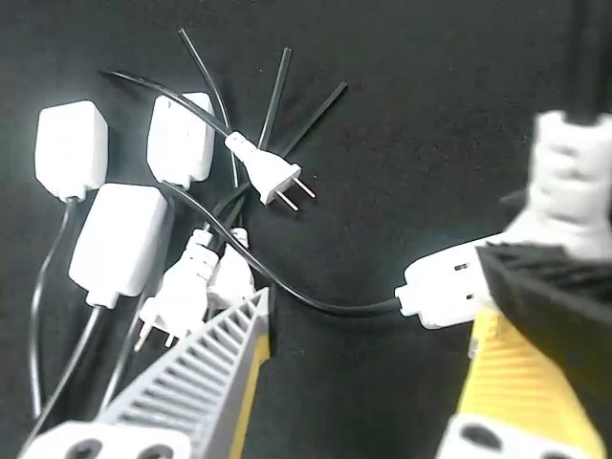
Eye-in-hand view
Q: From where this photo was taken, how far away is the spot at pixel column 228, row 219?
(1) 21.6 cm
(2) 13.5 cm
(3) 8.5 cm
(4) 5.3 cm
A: (1) 21.6 cm
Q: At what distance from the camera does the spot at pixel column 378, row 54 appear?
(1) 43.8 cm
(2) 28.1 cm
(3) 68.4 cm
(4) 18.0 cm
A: (2) 28.1 cm
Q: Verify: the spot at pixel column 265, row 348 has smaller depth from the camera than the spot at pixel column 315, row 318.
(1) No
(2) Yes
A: (2) Yes
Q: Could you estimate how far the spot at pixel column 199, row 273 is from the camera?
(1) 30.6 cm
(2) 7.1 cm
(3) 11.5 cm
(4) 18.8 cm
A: (4) 18.8 cm
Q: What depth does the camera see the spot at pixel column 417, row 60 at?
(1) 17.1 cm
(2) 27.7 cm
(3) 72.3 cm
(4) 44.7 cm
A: (2) 27.7 cm
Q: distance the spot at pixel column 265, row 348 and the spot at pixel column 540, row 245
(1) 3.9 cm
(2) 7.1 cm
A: (2) 7.1 cm
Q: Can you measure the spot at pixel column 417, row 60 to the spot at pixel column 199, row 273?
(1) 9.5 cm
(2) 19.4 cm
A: (2) 19.4 cm
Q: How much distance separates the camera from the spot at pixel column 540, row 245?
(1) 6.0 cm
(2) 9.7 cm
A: (2) 9.7 cm
